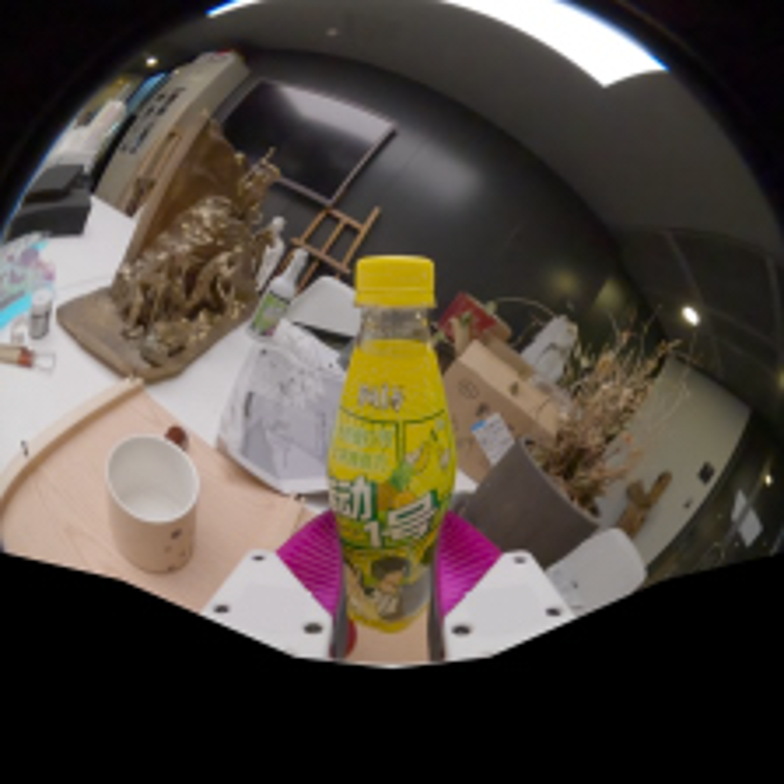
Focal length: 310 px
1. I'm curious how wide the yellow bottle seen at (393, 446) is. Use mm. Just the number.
46
